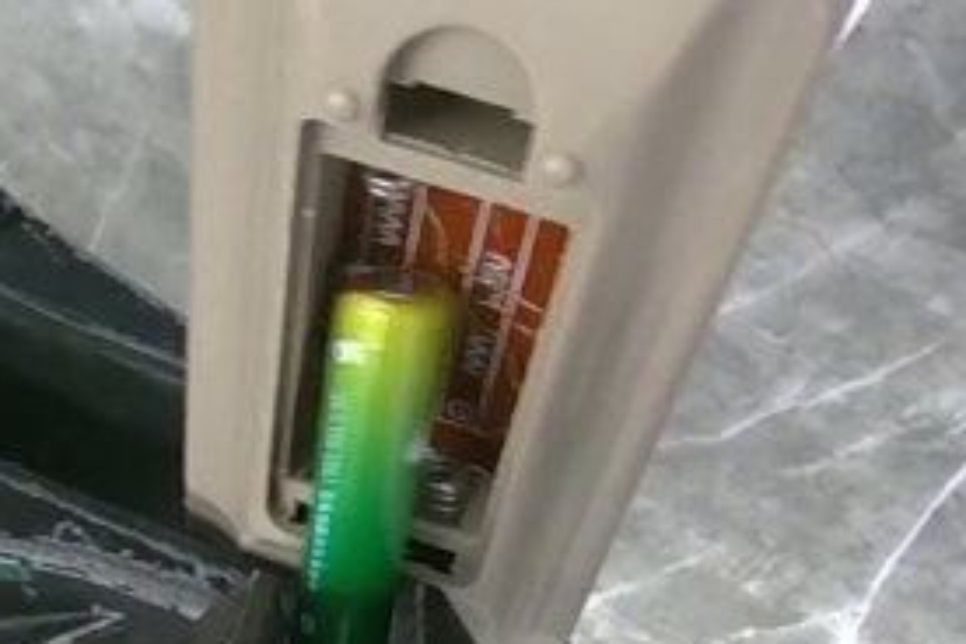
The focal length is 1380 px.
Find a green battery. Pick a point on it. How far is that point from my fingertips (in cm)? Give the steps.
Where the fingertips would meet: pixel (332, 605), depth ~ 14.9 cm
Green battery: pixel (393, 327), depth ~ 12.5 cm
Ahead = object depth - fingertip depth = 12.5 - 14.9 = -2.4 cm
Right of the fingertips ~ 0.6 cm
Down from the fingertips ~ -2.8 cm
Distance = sqrt(ahead**2 + right**2 + down**2) = sqrt((-2.4)**2 + 0.6**2 + (-2.8)**2) = 3.7 cm
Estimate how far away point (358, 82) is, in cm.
10.5
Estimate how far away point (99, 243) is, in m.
0.40
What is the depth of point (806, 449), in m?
0.33
